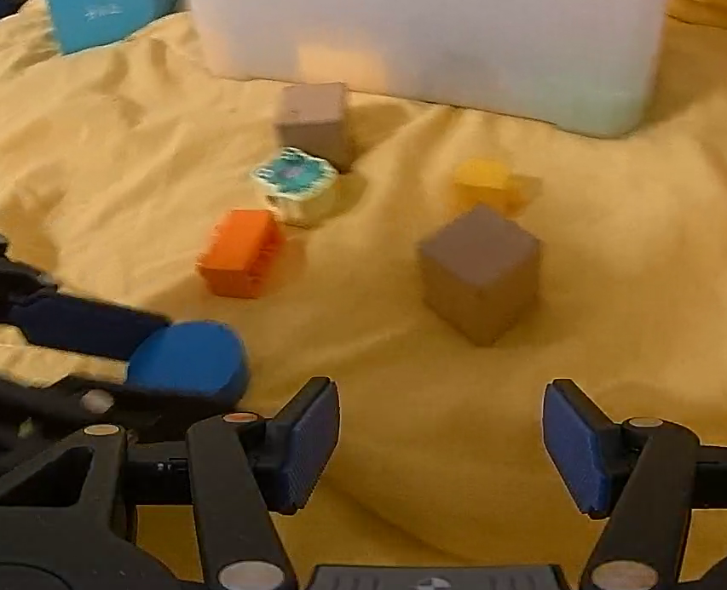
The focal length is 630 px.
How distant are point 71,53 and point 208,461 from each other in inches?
15.93

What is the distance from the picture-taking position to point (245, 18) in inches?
11.83

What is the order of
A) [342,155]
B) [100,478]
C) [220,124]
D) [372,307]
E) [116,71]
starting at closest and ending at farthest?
[100,478], [372,307], [342,155], [220,124], [116,71]

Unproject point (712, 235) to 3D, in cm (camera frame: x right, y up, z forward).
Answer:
(12.7, 2.0, 20.8)

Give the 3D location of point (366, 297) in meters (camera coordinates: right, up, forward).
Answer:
(0.001, -0.001, 0.223)

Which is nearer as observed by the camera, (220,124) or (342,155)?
(342,155)

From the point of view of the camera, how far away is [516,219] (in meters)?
0.237

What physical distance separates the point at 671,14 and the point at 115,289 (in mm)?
327

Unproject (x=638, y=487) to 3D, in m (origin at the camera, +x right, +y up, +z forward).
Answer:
(0.035, -0.026, 0.075)

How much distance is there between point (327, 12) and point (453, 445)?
0.676 feet

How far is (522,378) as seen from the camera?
0.614 ft

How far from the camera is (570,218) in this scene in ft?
0.757

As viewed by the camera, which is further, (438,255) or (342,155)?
(342,155)

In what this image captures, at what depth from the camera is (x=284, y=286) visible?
23.1 centimetres

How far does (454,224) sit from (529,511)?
0.095 m

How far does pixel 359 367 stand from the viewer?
0.202 meters

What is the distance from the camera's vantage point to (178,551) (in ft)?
0.527

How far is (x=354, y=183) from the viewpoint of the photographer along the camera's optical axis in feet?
0.859

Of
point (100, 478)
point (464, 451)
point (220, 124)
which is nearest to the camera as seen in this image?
point (100, 478)

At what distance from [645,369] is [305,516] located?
0.109 metres

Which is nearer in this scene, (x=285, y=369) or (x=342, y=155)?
(x=285, y=369)

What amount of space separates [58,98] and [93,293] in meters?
0.153

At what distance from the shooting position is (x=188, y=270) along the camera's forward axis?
0.793ft
